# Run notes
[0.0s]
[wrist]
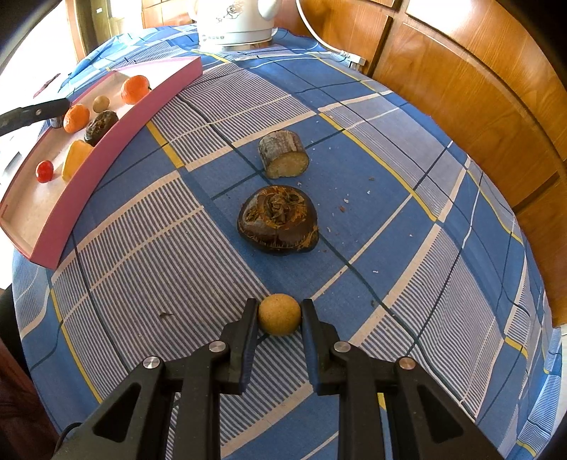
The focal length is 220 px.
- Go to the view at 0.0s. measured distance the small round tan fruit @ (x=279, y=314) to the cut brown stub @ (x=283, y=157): 10.1 cm
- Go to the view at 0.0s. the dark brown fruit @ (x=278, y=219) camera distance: 12.2 cm
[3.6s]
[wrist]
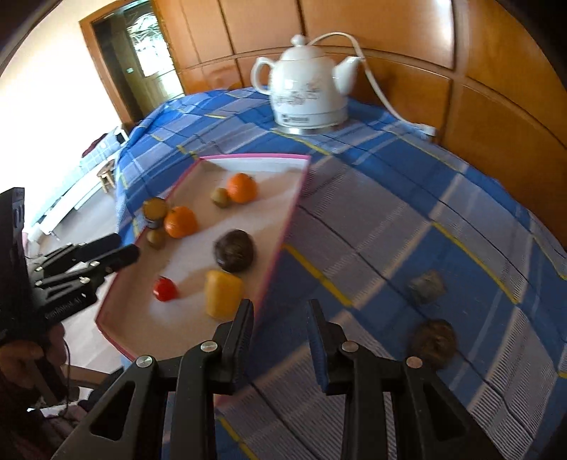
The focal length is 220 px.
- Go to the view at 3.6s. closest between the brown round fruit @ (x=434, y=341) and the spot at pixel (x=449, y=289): the brown round fruit @ (x=434, y=341)
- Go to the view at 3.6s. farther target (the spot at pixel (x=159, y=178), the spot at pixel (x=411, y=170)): the spot at pixel (x=159, y=178)
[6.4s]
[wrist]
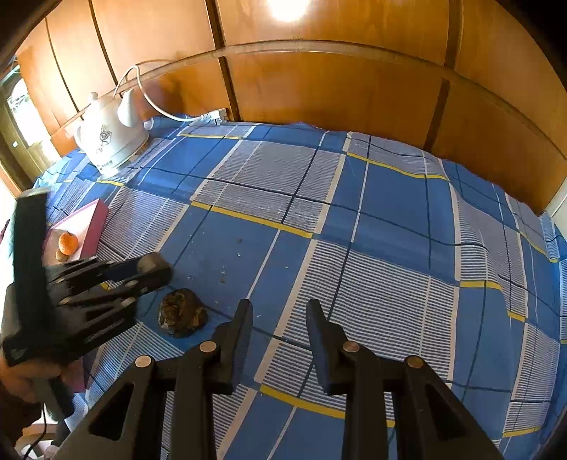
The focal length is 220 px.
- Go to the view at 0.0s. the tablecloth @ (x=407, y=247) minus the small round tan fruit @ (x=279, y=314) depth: 5.0 cm
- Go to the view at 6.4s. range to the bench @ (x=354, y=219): 23.1 cm
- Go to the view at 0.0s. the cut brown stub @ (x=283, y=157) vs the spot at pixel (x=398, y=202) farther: the spot at pixel (x=398, y=202)
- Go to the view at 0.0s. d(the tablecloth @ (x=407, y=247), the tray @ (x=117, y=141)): 26.7 cm
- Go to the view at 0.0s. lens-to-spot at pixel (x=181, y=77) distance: 18.1 cm
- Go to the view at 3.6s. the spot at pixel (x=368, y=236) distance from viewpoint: 22.4 cm
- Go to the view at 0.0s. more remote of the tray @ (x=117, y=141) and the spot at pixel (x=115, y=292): the tray @ (x=117, y=141)
